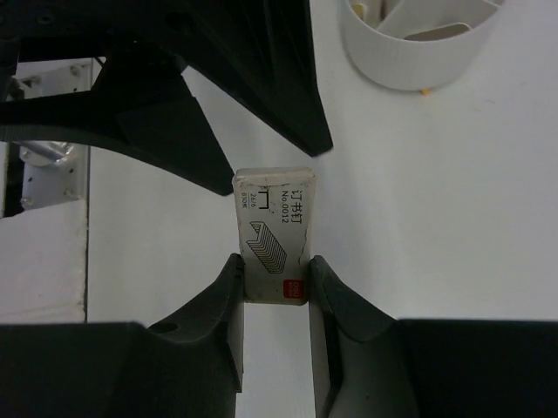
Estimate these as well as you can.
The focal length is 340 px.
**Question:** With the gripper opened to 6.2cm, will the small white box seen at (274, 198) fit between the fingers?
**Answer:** Yes

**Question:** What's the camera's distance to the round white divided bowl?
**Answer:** About 28.6cm

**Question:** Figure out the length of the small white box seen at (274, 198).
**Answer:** About 5.3cm

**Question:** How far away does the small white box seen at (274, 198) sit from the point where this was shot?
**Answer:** About 12.4cm

